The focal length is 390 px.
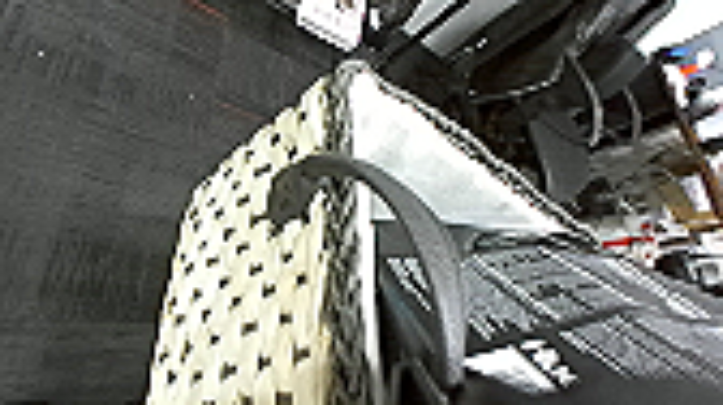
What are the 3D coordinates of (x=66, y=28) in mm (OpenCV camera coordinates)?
(-621, -397, 821)

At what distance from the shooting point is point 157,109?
903 mm

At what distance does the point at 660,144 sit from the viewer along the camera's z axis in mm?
2205

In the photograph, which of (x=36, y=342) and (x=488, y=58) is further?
(x=488, y=58)

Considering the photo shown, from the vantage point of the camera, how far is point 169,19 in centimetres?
97.8

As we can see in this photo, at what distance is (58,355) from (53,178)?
325 mm

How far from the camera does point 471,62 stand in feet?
4.155

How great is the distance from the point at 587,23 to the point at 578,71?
151mm

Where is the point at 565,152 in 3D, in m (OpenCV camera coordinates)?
(0.745, -0.214, 1.370)

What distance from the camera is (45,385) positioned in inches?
25.11

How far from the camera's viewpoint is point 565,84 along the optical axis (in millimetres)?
1085

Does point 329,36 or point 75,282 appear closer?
point 75,282

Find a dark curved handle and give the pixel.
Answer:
(436,252)

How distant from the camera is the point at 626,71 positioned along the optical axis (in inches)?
47.30

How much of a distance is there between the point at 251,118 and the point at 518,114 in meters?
0.786

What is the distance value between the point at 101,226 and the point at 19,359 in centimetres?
25.6

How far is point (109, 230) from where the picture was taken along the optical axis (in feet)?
2.517

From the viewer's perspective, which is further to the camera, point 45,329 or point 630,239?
point 630,239
